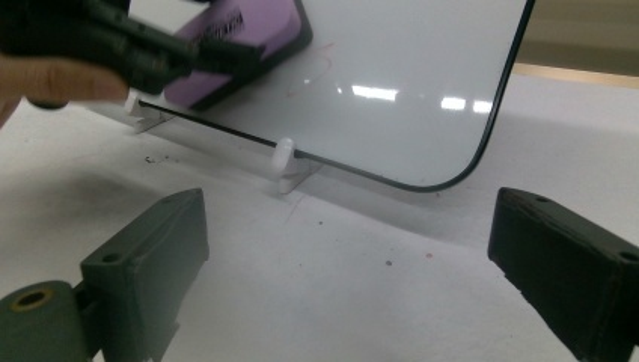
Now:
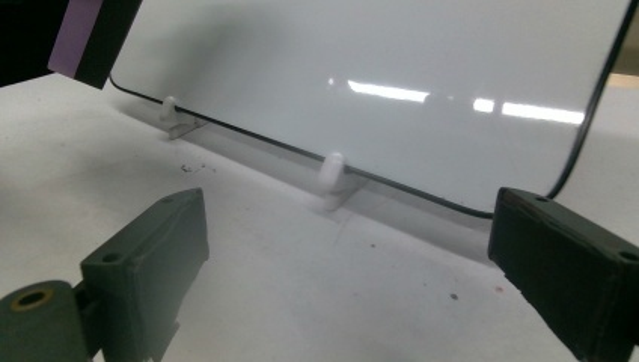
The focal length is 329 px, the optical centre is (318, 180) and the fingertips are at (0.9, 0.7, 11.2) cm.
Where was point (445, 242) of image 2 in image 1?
[386, 217]
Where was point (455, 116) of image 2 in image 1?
[392, 107]
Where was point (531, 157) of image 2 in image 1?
[453, 141]
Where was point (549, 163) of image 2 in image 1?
[467, 144]
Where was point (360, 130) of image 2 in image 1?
[310, 119]
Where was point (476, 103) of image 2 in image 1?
[410, 95]
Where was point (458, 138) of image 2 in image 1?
[395, 125]
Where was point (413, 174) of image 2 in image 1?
[356, 157]
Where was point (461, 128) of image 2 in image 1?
[397, 117]
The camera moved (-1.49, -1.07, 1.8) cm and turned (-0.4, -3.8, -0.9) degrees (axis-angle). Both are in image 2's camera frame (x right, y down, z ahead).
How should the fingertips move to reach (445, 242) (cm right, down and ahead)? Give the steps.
Match in image 1: (386, 217)
Lens distortion: small
Corrected for the turn = (386, 217) rotated by (0.4, 3.8, 0.9) degrees = (408, 217)
Disparity in x = 408 - 445 = -37 px
Pixels from centre = 408 - 318 = 90 px
Depth = (focal length * move right - pixels from centre * move ahead) / disparity = (329 * (-1.49) - 90 * 1.8) / (-37) = (-490.21 - 162) / (-37) = -652.21 / (-37) = 17.6 cm
Right of the camera = (x - centre x) * depth / focal length = (445 - 318) * 17.6 / 329 = 6.8 cm
Down from the camera = (y - centre y) * depth / focal length = (242 - 180) * 17.6 / 329 = 3.3 cm
From the fingertips = (right, down, depth) - fingertips = (6.8, 3.3, 17.6) - (0.9, 0.7, 11.2) = (5.9, 2.6, 6.4) cm
Would the fingertips close on that exact spot? no
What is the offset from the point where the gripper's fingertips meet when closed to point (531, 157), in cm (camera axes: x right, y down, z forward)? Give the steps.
Match in image 1: (453, 141)
Lens distortion: small
Corrected for the turn = (453, 141) rotated by (0.4, 3.8, 0.9) degrees = (480, 140)
Disparity in x = 480 - 531 = -51 px
Pixels from centre = 480 - 318 = 162 px
Depth = (focal length * move right - pixels from centre * move ahead) / disparity = (329 * (-1.49) - 162 * 1.8) / (-51) = (-490.21 - 291.6) / (-51) = -781.81 / (-51) = 15.3 cm
Right of the camera = (x - centre x) * depth / focal length = (531 - 318) * 15.3 / 329 = 9.9 cm
Down from the camera = (y - centre y) * depth / focal length = (157 - 180) * 15.3 / 329 = -1.1 cm
From the fingertips = (right, down, depth) - fingertips = (9.9, -1.1, 15.3) - (0.9, 0.7, 11.2) = (9.0, -1.8, 4.1) cm
Would the fingertips close on that exact spot? no
